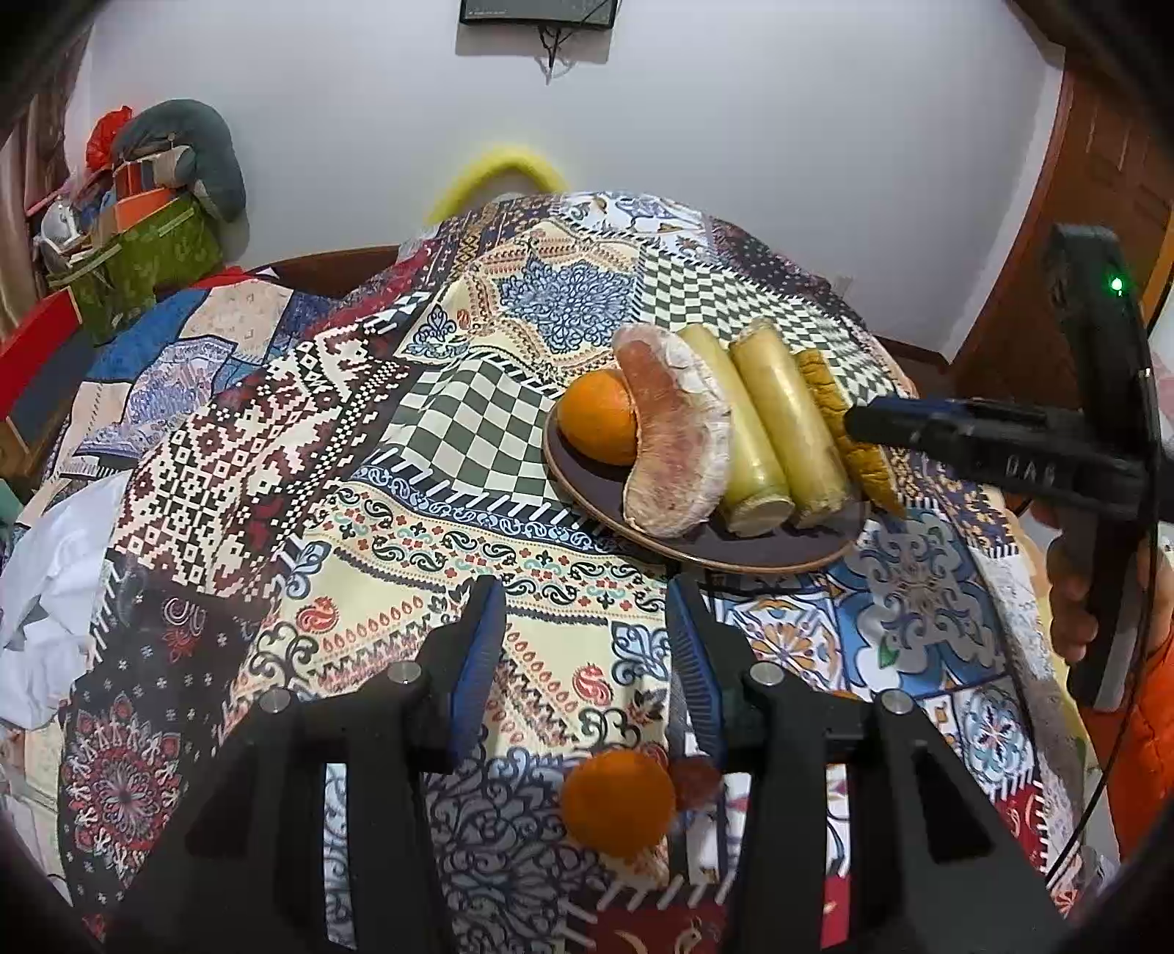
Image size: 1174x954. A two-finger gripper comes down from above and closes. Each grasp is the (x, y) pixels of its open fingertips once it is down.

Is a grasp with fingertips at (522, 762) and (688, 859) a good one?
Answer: Yes

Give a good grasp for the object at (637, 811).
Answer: [[597, 726], [632, 883]]

